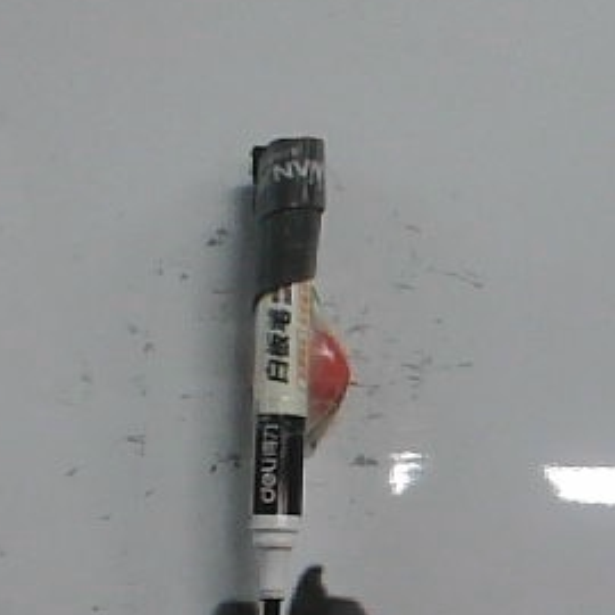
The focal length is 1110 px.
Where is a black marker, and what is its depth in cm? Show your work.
Pixel: (288, 197)
Endpoints: (286, 595), (289, 140)
Apparent size = √((289 - 286)² + (595 - 140)²) = 455 px
True size ≈ 13.2 cm
Depth = focal length · true size / apparent size = 1110 · 13.2 / 455 = 32.2 cm
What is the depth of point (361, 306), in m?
0.34
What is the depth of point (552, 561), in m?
0.33
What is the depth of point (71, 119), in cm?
35.1
